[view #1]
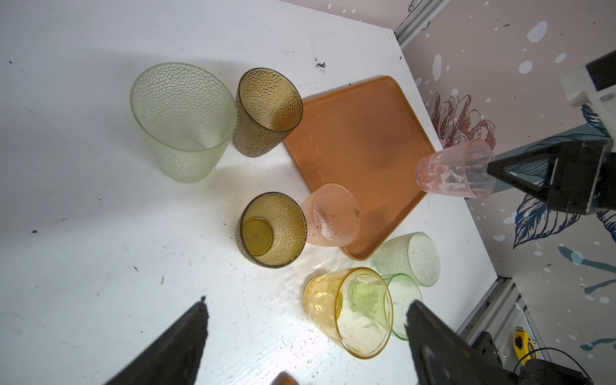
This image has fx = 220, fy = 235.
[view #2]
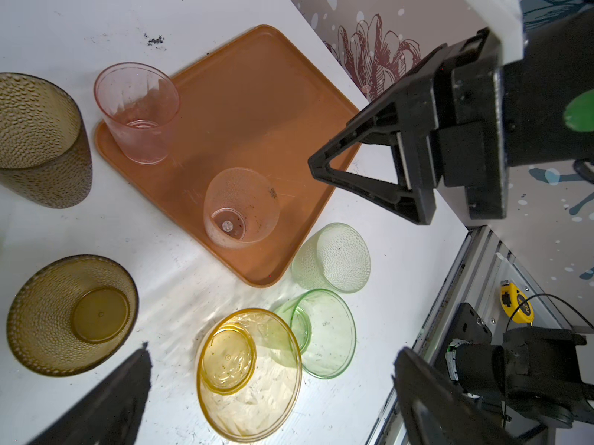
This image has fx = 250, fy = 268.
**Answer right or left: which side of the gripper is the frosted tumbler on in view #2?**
left

